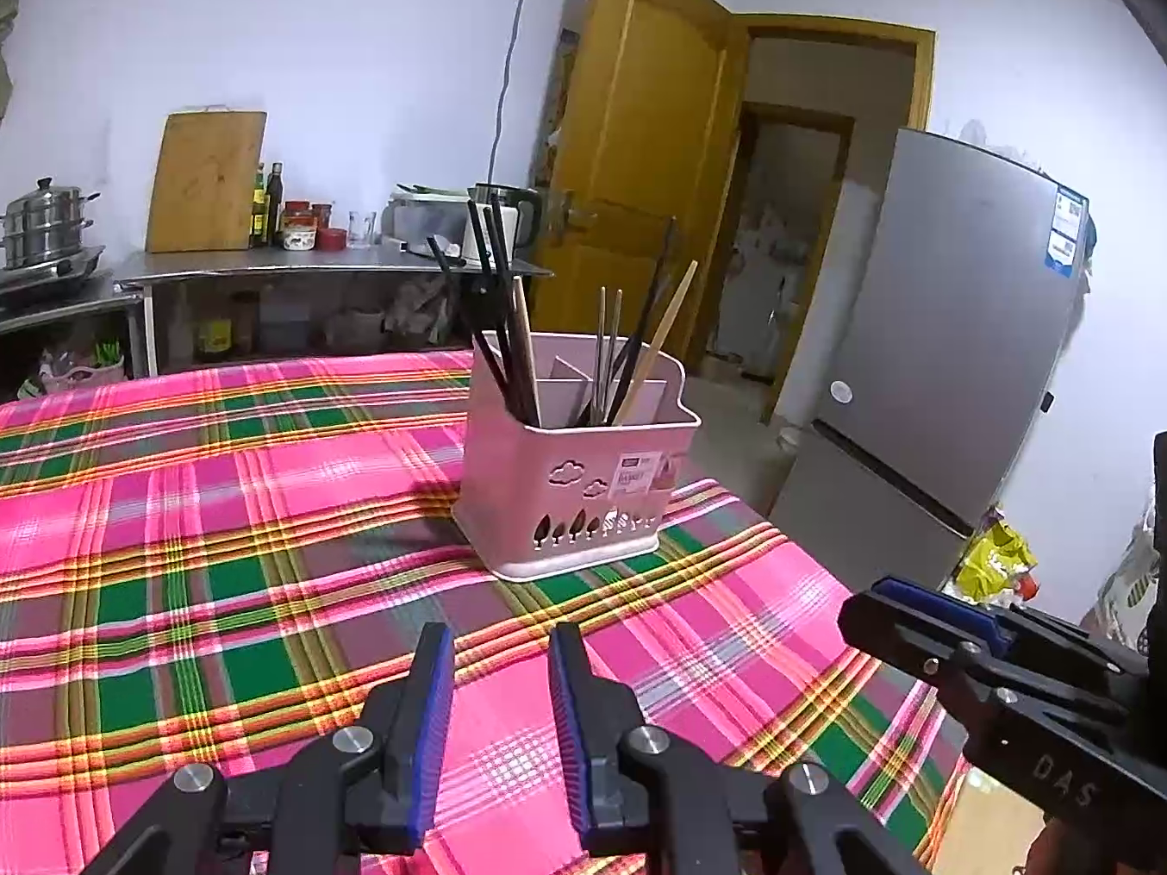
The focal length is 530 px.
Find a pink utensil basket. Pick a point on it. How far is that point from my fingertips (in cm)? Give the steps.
Where the fingertips would meet: at (504, 639), depth ≈ 13.1 cm
Pink utensil basket: at (552, 499), depth ≈ 33.0 cm
Forward = object depth - fingertip depth = 33.0 - 13.1 = 19.9 cm
Right of the fingertips ≈ 3.0 cm
Down from the fingertips ≈ -3.6 cm
Straight-line distance = √(forward² + right² + down²) = √(19.9² + 3.0² + (-3.6)²) = 20.4 cm
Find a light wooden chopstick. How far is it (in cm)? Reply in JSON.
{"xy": [624, 409], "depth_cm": 33.3}
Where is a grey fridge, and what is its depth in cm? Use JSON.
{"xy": [931, 402], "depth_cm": 83.6}
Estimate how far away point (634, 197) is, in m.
1.57
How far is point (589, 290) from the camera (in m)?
1.70
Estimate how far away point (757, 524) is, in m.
0.46
